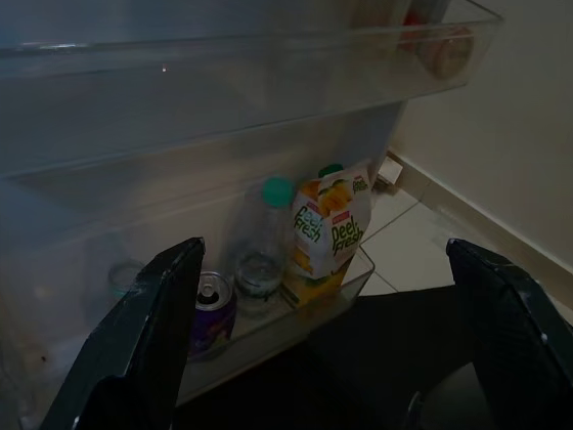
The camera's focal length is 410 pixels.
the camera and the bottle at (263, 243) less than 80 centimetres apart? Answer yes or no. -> Yes
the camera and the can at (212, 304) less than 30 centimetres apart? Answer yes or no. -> No
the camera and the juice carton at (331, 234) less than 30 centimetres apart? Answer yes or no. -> No
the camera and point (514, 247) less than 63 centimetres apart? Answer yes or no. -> No
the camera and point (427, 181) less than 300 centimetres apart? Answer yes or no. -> Yes
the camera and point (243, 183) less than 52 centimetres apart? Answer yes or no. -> Yes
